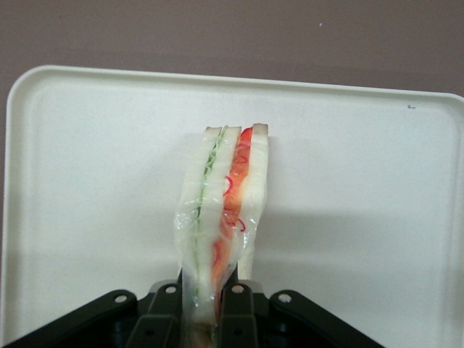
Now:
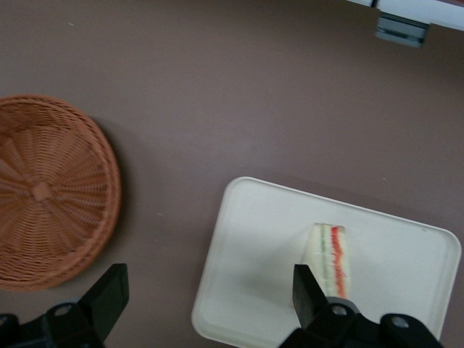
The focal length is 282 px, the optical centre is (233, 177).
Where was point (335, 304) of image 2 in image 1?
on the gripper
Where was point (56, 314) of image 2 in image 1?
on the gripper
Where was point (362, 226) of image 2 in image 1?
[296, 120]
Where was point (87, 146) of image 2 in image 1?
out of view
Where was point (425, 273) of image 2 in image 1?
[426, 187]
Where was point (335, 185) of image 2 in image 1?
[230, 52]
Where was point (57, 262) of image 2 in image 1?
out of view
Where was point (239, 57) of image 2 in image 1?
out of view
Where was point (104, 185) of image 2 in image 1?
out of view
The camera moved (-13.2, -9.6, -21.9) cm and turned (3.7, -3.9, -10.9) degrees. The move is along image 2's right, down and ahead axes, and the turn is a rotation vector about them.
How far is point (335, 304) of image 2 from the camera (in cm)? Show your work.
Match in image 1: it moves with the camera, so can't triangulate
Depth ≈ 10.8 cm
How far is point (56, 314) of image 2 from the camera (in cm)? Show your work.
Match in image 1: it moves with the camera, so can't triangulate
Depth ≈ 10.1 cm
